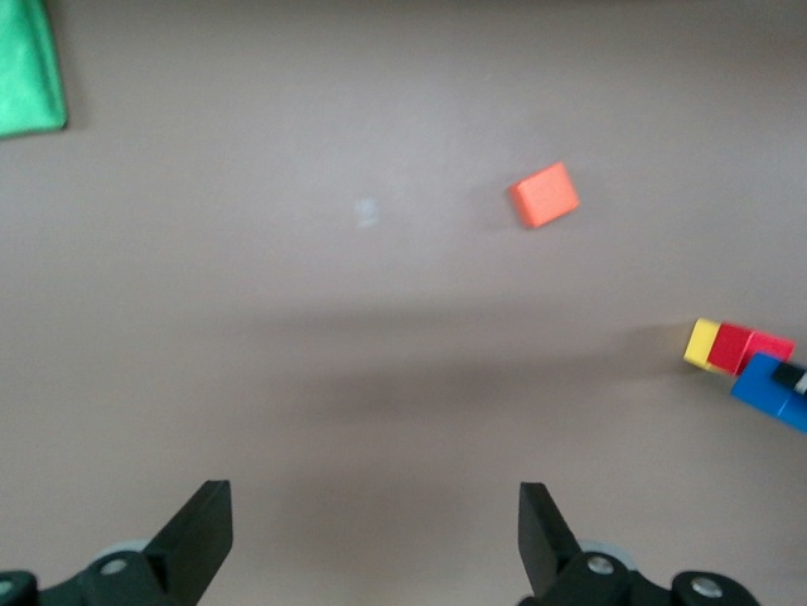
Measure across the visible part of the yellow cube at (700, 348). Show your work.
Real size ≈ 5.6 cm
Opposite edges: (700, 366), (702, 318)
Size in pixels = √((702 - 700)² + (366 - 318)²) = 48 px
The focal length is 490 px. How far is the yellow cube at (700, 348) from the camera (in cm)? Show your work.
Distance from the camera = focal length · real size / size in pixels = 490 · 5.6 / 48 = 57.2 cm
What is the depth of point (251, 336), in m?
0.57
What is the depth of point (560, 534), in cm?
11.7
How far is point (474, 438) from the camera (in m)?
0.60
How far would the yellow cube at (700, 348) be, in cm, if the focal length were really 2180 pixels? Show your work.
Distance from the camera = focal length · real size / size in pixels = 2180 · 5.6 / 48 = 254.3 cm
